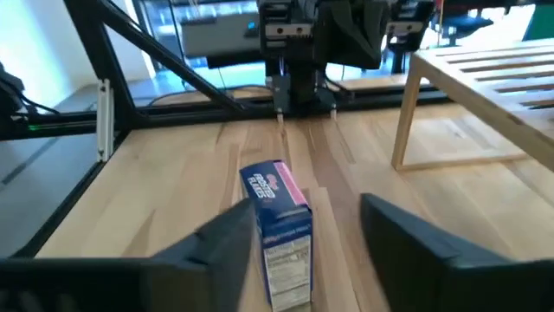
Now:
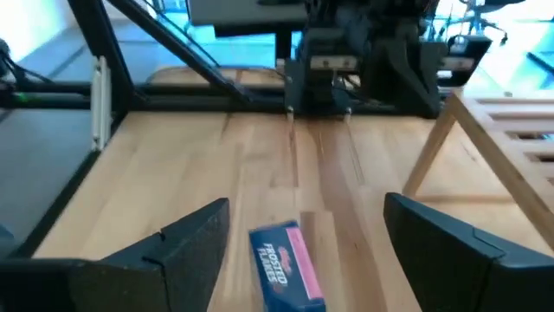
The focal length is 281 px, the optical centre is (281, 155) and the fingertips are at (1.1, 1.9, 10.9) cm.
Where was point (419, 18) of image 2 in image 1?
out of view
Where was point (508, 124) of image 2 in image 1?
[462, 64]
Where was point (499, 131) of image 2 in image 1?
[455, 69]
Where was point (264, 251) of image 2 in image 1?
[253, 179]
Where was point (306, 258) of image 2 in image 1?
[291, 179]
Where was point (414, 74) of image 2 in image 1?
[359, 33]
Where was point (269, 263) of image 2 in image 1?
[259, 186]
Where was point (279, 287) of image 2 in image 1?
[268, 199]
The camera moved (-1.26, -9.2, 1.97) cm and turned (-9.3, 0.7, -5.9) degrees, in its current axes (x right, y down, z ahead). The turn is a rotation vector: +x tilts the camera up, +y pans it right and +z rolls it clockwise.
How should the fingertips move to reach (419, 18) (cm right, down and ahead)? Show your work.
Match in image 1: out of view, so can't triangulate
Depth by eye ≈ 26.8 cm
Right of the camera ≈ 13.3 cm
Down from the camera ≈ -13.2 cm
Offset = (right, down, depth) - fingertips = (13.3, -13.2, 26.8) - (1.1, 1.9, 10.9) = (12.2, -15.1, 15.9) cm
Between the fingers? no
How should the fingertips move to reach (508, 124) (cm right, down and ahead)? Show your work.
Match in image 1: (462, 64)
Lens distortion: small
With the camera's turn undone = (462, 64) rotated by (9.3, -0.7, 5.9) degrees = (480, 32)
Disparity in y = 32 - 124 = -92 px
Pixels from centre = 32 - 155 = -123 px
Depth = (focal length × move down - pixels from centre × move ahead) / disparity = (281 × (-9.2) - (-123) × 1.97) / (-92) = (-2585.2 - (-242.31)) / (-92) = -2342.89 / (-92) = 25.5 cm
Right of the camera ≈ 20.9 cm
Down from the camera ≈ -2.9 cm
Offset = (right, down, depth) - fingertips = (20.9, -2.9, 25.5) - (1.1, 1.9, 10.9) = (19.8, -4.8, 14.6) cm
Between the fingers? no
